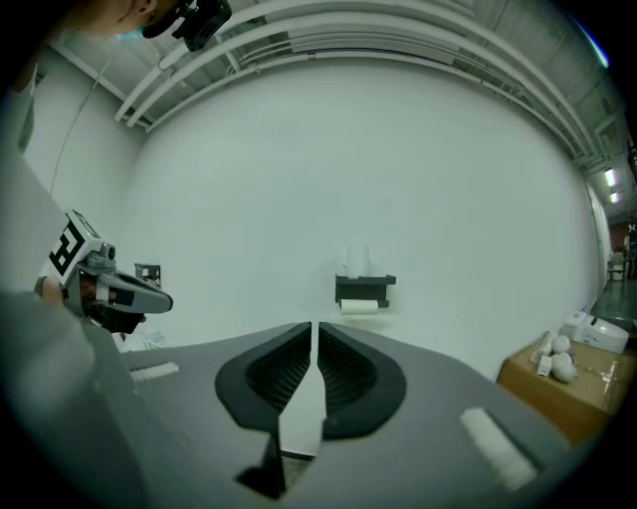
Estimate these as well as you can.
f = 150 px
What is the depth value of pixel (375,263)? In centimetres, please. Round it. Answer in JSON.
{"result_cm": 47}
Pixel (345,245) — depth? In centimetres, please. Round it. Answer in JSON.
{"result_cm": 49}
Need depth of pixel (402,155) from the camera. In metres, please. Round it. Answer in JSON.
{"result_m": 0.49}
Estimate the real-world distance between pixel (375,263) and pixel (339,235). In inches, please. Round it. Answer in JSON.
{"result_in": 6}
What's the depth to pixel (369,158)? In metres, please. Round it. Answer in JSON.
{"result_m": 0.51}
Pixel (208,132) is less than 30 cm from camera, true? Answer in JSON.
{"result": false}
